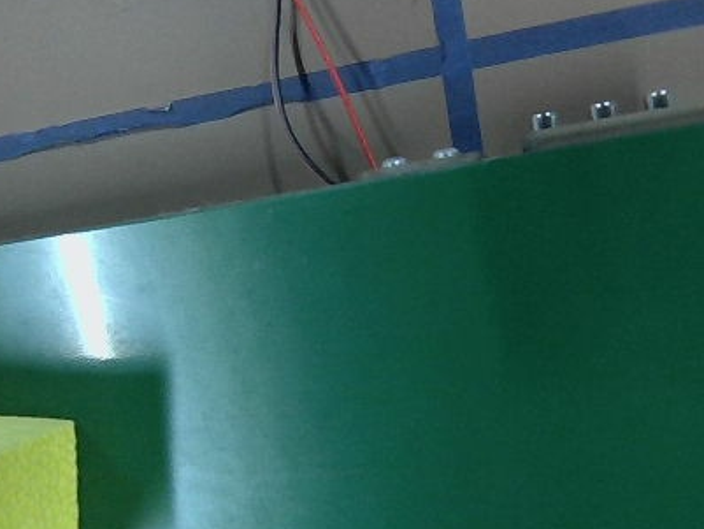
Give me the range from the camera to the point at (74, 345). 0.242 m.
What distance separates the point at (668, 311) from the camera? 0.209 m.
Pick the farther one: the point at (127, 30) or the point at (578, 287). The point at (127, 30).
